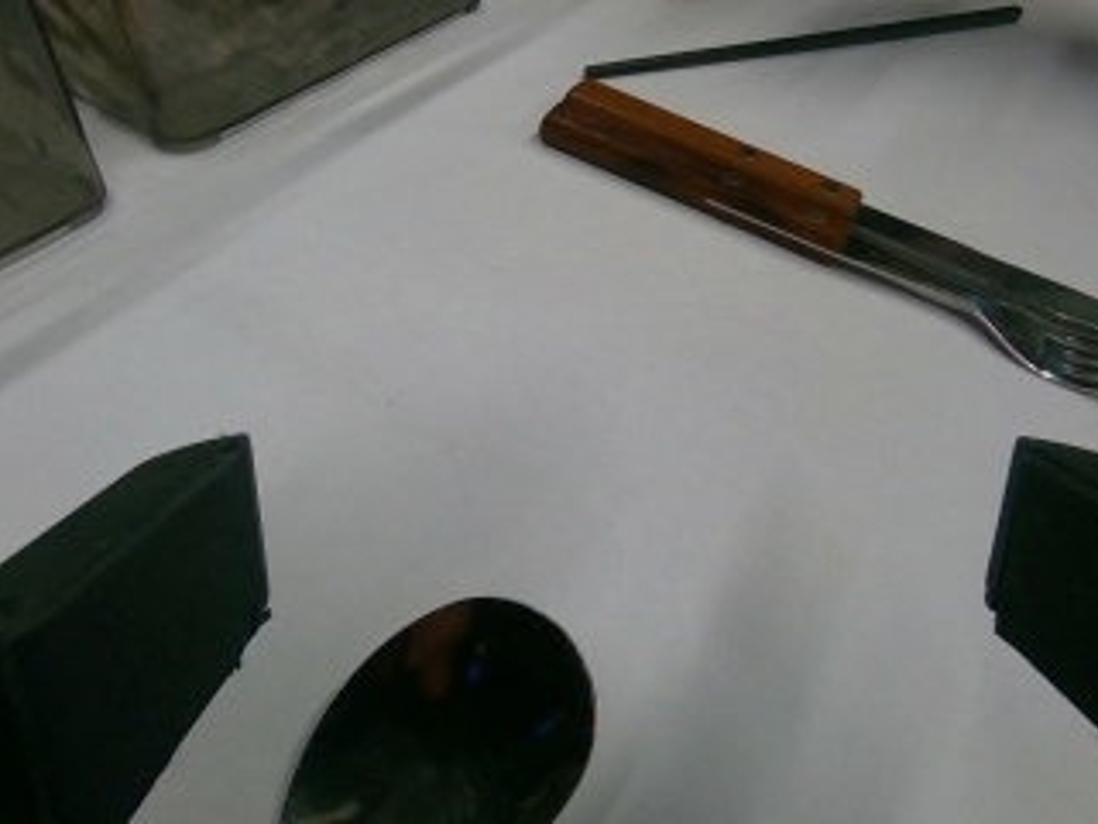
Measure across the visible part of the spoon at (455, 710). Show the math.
Real size ≈ 3.9 cm
Edge pixels: (327, 710), (591, 710)
Apparent size = 591 − 327 = 264 px
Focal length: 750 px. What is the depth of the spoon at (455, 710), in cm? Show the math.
Depth = focal length × real size ÷ apparent size = 750 × 3.9 ÷ 264 = 11.1 cm
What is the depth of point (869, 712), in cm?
13.3
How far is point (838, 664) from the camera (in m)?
0.14
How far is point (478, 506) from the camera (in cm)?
15.0
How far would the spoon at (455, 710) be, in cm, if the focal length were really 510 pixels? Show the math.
Depth = focal length × real size ÷ apparent size = 510 × 3.9 ÷ 264 = 7.5 cm
